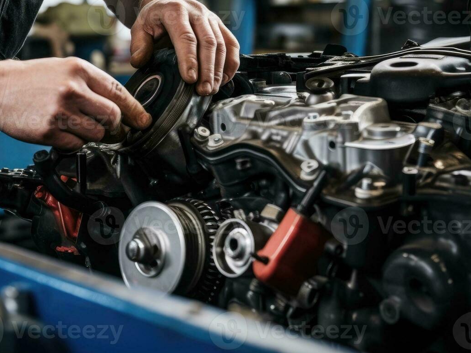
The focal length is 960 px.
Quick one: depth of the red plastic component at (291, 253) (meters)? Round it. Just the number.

0.94

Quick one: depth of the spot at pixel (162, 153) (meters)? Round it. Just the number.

1.12

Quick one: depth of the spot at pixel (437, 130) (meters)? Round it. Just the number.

0.97

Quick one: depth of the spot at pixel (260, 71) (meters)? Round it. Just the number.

1.26

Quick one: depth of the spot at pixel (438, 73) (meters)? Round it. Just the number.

1.02

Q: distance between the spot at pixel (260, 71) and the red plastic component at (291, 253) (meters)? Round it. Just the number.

0.38

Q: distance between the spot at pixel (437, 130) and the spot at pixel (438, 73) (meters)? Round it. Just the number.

0.08

